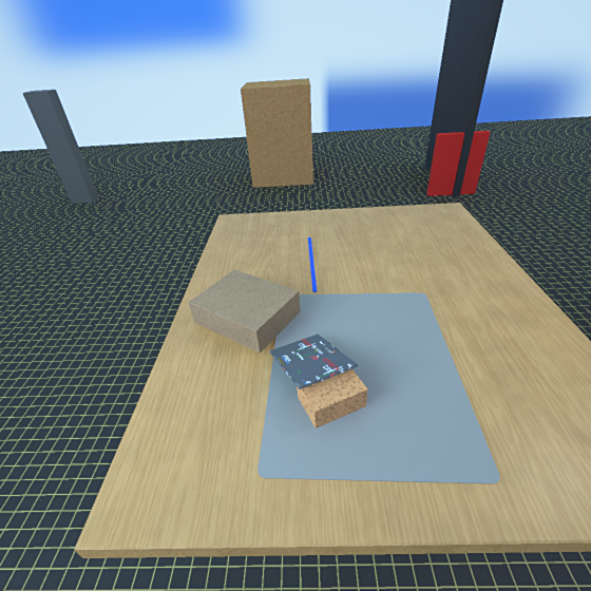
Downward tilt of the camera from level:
36°
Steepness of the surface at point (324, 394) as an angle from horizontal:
0°
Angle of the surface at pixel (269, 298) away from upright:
90°
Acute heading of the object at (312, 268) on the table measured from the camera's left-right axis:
89°
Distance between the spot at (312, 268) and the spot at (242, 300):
22.7 cm
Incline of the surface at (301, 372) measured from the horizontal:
20°
